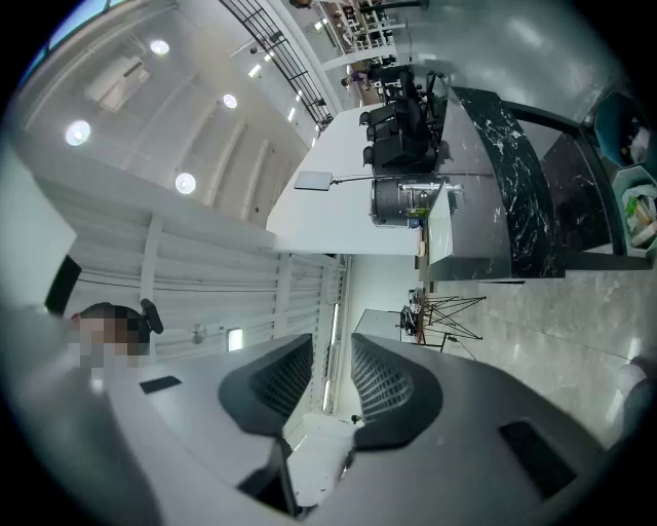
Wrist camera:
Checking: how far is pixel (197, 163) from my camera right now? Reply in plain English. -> Depth: 368 cm.
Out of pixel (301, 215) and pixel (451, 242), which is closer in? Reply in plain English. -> Should be pixel (451, 242).
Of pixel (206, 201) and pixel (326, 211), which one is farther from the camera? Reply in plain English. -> Pixel (206, 201), it's more distant.
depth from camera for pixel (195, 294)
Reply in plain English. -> About 140 cm.
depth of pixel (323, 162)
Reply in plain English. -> Maybe 307 cm.
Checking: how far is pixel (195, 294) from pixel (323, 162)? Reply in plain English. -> Close to 331 cm.
